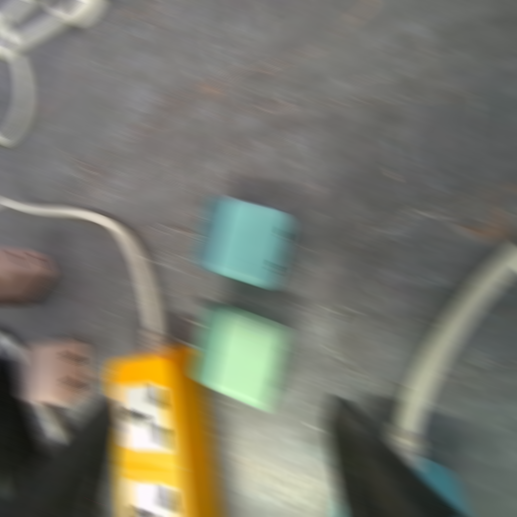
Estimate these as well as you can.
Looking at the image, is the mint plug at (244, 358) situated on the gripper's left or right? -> right
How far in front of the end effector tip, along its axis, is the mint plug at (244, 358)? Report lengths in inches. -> About 2.0 in.
